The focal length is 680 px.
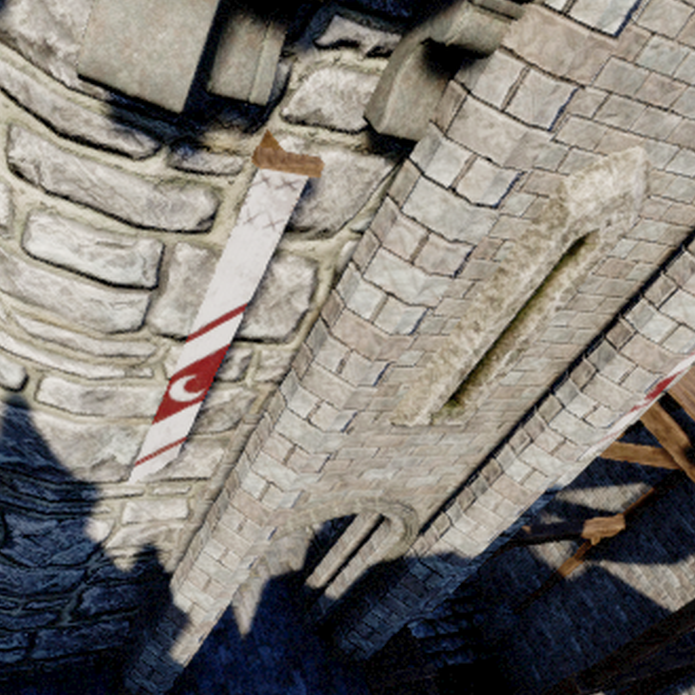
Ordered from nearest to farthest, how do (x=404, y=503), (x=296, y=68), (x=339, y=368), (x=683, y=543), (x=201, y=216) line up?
(x=296, y=68)
(x=201, y=216)
(x=339, y=368)
(x=404, y=503)
(x=683, y=543)

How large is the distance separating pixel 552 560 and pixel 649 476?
3.29m

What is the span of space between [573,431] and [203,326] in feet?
13.2

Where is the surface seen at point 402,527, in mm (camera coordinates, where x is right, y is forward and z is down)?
(561, 8012, 2039)

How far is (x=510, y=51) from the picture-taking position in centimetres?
338

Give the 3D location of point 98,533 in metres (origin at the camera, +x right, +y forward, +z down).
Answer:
(-2.24, 5.80, 1.65)

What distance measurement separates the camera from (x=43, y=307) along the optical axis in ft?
13.1

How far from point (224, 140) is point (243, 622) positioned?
293 inches

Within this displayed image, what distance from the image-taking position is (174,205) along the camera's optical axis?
12.1 feet

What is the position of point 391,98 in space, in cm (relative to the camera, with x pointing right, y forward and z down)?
(21, 358, -132)

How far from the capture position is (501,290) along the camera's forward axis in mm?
5282

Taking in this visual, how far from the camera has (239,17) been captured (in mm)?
2961

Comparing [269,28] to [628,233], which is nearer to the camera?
[269,28]

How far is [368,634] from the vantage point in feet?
29.5

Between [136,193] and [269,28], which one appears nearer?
[269,28]

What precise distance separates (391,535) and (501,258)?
413 cm

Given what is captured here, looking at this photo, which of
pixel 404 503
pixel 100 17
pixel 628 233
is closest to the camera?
pixel 100 17

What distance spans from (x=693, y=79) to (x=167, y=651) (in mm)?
6724

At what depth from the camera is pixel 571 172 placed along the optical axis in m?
4.75

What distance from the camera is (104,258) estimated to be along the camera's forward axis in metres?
3.80

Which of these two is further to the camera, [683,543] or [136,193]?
[683,543]

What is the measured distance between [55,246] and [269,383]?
2.03 m

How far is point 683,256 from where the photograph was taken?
578 centimetres
